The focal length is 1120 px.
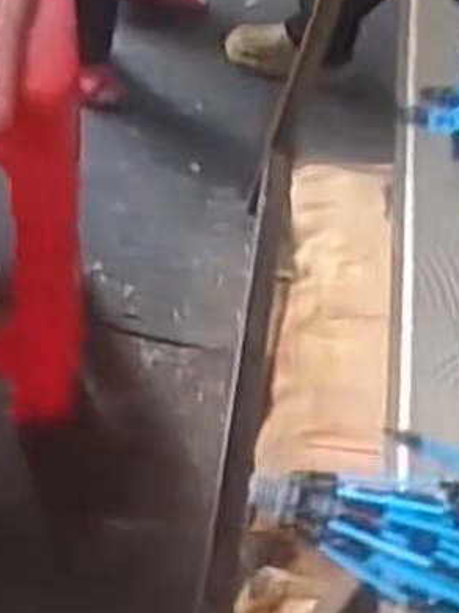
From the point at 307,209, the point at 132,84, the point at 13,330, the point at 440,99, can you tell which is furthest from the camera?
the point at 132,84

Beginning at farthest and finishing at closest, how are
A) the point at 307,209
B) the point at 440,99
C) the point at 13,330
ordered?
the point at 307,209, the point at 13,330, the point at 440,99

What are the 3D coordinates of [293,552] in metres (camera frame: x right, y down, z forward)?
(0.078, 0.295, 1.332)

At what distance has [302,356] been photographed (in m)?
1.416

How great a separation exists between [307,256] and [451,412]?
1.016m

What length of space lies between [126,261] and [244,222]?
0.744 feet

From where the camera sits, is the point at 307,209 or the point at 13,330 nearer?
the point at 13,330

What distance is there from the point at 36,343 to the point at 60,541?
0.247 metres

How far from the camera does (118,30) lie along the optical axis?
194.7 cm

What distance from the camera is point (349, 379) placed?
1.378 metres

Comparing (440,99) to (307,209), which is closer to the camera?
(440,99)

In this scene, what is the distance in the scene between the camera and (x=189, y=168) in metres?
1.831

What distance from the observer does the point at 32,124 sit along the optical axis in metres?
1.109

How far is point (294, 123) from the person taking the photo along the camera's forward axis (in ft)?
6.443

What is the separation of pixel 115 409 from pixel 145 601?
0.299 meters

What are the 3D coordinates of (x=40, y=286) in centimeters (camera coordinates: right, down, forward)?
(-22.5, -2.4, 132.7)

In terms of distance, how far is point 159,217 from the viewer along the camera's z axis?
5.669 ft

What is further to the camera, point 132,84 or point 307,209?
point 132,84

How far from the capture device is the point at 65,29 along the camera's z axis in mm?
1273

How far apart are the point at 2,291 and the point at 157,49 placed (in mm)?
668

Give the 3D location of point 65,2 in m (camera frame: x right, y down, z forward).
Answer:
(-0.186, -0.339, 1.298)

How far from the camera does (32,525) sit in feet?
4.458

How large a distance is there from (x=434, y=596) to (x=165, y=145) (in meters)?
1.452
